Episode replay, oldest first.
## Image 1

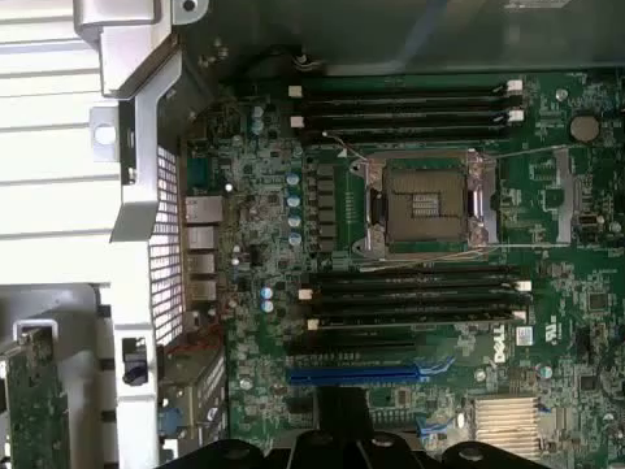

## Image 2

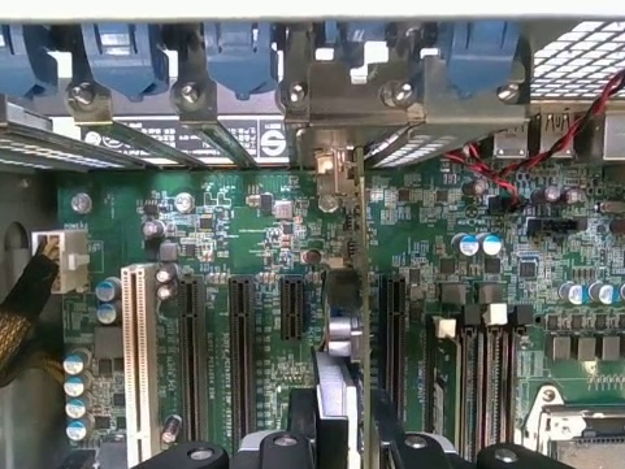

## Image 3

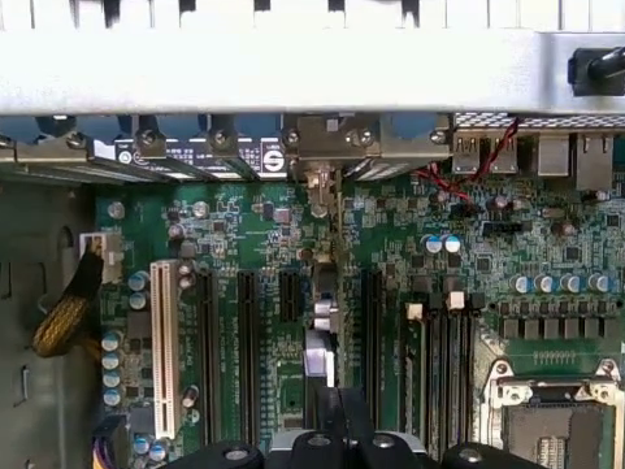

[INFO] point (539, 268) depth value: 26.0 cm.
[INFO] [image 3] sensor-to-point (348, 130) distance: 14.5 cm.
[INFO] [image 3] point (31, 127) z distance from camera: 12.9 cm.
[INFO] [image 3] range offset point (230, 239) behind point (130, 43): 15.4 cm.
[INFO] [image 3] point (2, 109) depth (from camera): 9.9 cm.
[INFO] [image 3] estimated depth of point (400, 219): 25.6 cm.
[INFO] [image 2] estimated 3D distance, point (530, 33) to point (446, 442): 8.8 cm.
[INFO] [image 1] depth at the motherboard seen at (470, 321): 35.2 cm.
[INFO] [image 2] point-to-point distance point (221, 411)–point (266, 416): 1.9 cm.
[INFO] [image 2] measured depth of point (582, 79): 14.7 cm.
